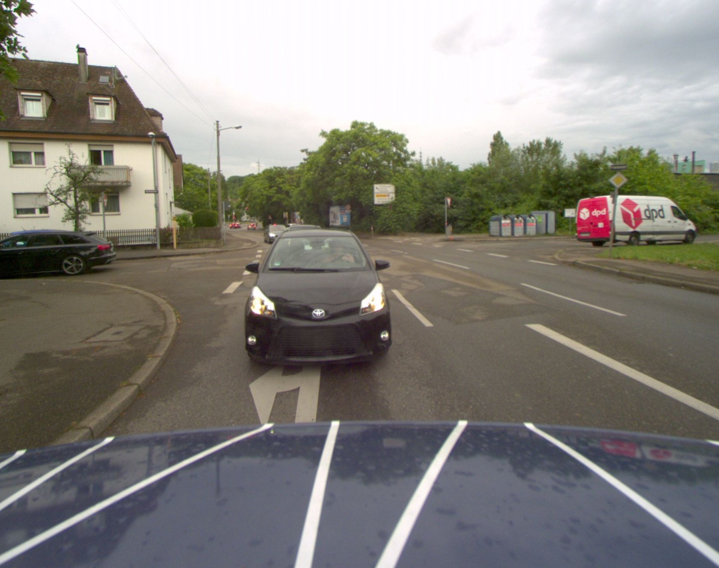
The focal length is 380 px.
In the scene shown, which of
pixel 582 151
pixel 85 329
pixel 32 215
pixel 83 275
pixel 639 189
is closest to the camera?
pixel 85 329

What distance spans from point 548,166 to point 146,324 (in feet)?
119

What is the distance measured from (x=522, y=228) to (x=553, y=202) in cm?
586

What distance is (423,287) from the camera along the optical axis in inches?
384

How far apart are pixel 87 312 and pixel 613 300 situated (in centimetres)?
1045

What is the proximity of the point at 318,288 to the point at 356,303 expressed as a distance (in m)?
0.53

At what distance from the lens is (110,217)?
21.6m

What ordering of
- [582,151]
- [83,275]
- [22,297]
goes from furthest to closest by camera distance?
[582,151] > [83,275] > [22,297]

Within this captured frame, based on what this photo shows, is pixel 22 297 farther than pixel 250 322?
Yes

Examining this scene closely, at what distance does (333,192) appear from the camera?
4126 cm

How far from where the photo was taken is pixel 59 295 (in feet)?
27.6

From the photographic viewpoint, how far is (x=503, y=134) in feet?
174

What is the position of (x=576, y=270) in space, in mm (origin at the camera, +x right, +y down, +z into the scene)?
(7082, -523, 12878)

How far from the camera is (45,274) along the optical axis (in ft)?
41.8

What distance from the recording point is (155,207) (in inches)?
741

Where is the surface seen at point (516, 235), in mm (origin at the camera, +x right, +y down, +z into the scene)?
(11945, -3816, 29426)

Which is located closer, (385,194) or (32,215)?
(32,215)

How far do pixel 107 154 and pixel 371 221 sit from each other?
75.9 ft

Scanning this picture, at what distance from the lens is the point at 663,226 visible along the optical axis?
1988cm

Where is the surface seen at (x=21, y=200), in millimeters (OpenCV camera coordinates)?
(-19306, -4713, 19862)

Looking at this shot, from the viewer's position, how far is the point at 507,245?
78.5 feet

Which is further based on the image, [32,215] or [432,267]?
[32,215]

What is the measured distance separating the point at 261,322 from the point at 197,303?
5044 millimetres
